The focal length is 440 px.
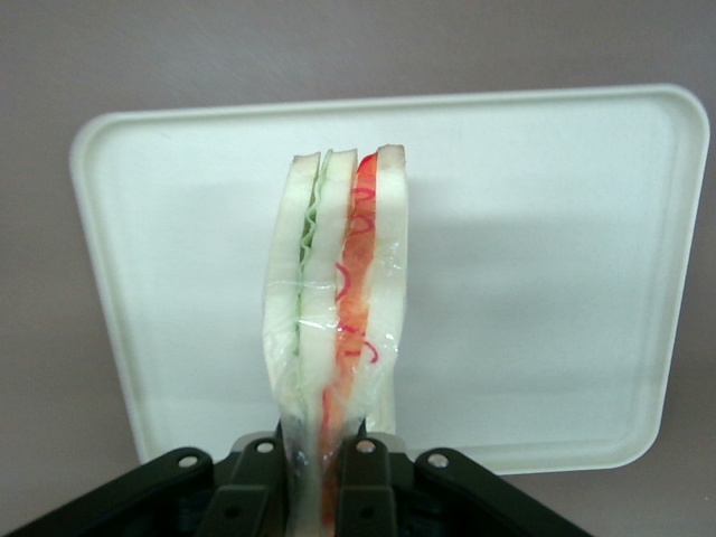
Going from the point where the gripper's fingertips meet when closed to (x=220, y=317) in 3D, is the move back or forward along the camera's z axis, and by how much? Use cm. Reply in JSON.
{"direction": "forward", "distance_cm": 13.0}

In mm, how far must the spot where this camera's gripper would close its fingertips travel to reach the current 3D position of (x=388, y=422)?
31

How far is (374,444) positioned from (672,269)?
0.876 ft

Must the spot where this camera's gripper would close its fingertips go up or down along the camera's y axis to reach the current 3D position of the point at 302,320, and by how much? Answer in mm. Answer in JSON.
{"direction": "up", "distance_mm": 38}

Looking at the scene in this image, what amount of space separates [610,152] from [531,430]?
0.653 ft

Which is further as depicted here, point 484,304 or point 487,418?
point 487,418

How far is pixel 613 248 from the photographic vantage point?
0.28 meters

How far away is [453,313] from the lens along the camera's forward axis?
0.29 m

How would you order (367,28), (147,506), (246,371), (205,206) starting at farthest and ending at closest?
(246,371)
(205,206)
(367,28)
(147,506)

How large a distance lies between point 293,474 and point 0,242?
27.7cm

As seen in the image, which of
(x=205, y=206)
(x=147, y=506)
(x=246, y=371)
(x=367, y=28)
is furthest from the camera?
(x=246, y=371)

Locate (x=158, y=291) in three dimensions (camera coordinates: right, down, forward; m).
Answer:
(-0.135, 0.011, 0.287)

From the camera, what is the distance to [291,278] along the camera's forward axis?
0.14 metres

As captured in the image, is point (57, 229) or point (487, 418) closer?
point (57, 229)

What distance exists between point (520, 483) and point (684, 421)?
0.13m

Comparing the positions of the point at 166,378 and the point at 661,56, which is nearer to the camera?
the point at 661,56

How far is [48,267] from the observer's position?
285 mm

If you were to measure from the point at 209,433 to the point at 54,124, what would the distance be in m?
0.23

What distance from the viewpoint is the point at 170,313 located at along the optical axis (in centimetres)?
29.2

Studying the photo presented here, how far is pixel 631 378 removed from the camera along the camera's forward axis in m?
0.31

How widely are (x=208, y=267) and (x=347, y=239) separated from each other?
0.548 feet

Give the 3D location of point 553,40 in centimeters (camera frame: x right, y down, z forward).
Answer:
(11.1, -13.5, 24.8)

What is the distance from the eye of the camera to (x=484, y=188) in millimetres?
270

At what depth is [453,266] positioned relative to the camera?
28.3 cm

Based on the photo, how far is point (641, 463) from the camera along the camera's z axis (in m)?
0.33

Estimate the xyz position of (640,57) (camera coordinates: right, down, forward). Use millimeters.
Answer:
(162, -126, 251)

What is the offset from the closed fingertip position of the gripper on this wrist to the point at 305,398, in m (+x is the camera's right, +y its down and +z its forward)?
(-0.004, -0.017, -0.039)
